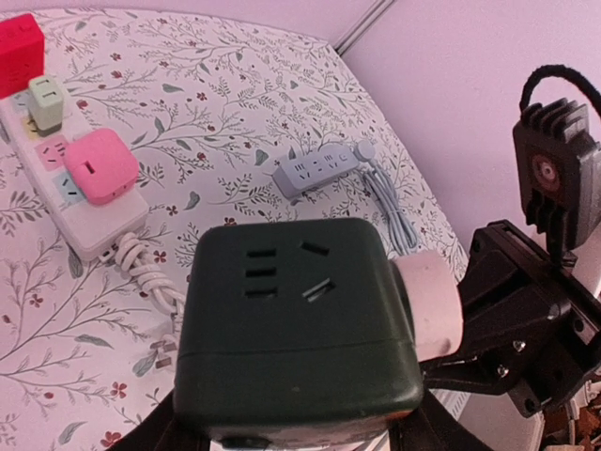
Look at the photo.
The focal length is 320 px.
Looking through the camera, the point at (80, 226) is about 228 millimeters away.
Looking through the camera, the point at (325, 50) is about 754 millimeters away.
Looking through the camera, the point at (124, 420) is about 204 millimeters away.
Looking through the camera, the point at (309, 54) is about 683 millimeters away.
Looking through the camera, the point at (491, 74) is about 595 millimeters away.
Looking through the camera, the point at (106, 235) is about 240 millimeters away.
